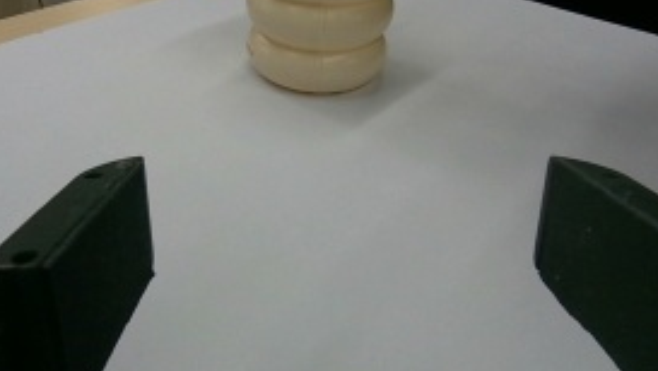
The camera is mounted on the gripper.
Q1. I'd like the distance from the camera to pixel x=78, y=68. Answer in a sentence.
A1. The range from the camera to pixel x=78, y=68 is 14.1 in.

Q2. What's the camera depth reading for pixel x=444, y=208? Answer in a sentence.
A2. Pixel x=444, y=208 has a depth from the camera of 11.1 in.

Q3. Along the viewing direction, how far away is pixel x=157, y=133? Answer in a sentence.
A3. Judging by eye, pixel x=157, y=133 is 12.1 in from the camera.

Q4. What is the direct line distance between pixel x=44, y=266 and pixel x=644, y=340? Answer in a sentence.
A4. The segment joining pixel x=44, y=266 and pixel x=644, y=340 has a length of 3.4 in.

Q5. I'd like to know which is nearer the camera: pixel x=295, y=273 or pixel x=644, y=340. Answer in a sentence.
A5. Between pixel x=295, y=273 and pixel x=644, y=340, the one more in the foreground is pixel x=644, y=340.

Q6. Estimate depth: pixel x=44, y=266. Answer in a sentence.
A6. Pixel x=44, y=266 has a depth from the camera of 2.6 in.

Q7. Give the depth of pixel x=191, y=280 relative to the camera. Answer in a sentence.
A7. The distance between the lens and pixel x=191, y=280 is 9.0 in.

